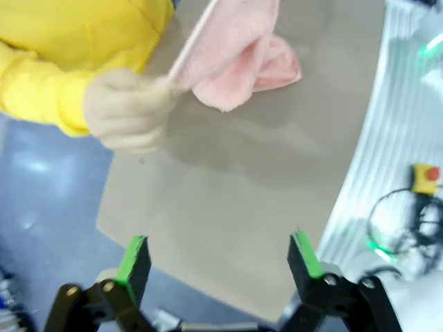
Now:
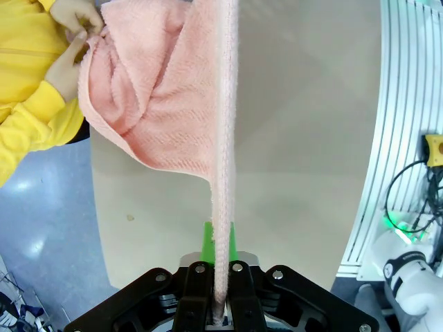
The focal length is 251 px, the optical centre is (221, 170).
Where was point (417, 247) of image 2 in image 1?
[394, 265]
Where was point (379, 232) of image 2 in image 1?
[360, 248]
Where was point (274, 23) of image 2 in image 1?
[295, 41]
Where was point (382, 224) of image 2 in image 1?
[364, 242]
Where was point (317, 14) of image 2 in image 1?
[327, 41]
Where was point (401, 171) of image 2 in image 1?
[386, 194]
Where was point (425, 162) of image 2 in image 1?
[410, 189]
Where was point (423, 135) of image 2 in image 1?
[411, 165]
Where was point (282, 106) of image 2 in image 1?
[288, 97]
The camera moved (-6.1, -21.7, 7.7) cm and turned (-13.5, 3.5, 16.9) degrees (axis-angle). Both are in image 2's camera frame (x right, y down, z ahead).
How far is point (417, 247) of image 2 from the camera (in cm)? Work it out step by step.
In image 1: (394, 265)
Lens distortion: too large to triangulate
Depth ≈ 48.9 cm
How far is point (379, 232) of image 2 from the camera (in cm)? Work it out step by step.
In image 1: (360, 248)
Lens distortion: too large to triangulate
Depth ≈ 60.2 cm
